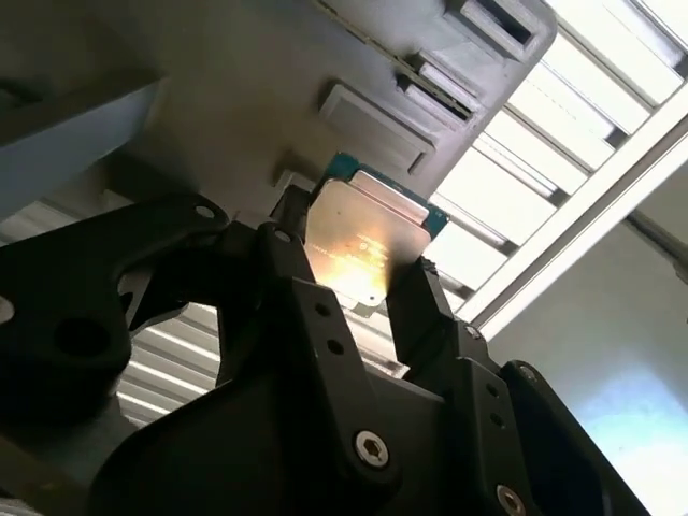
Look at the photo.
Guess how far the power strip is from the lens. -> Not in the image.
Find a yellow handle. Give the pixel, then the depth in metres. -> Not in view.
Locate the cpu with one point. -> (x=366, y=242)
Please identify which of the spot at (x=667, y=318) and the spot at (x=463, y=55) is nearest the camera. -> The spot at (x=463, y=55).
